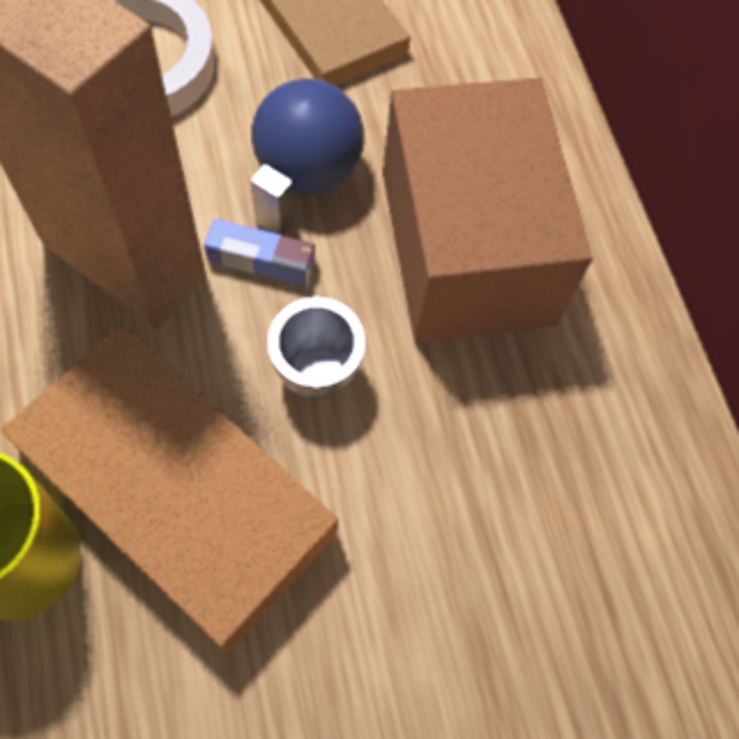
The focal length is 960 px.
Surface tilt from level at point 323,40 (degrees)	0
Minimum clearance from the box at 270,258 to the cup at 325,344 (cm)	3
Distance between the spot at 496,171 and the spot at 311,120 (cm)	12
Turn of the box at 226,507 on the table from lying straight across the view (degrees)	42
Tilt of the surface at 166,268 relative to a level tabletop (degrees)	90
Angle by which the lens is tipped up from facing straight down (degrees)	22
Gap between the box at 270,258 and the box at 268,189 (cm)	1
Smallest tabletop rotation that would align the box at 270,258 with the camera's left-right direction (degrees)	15
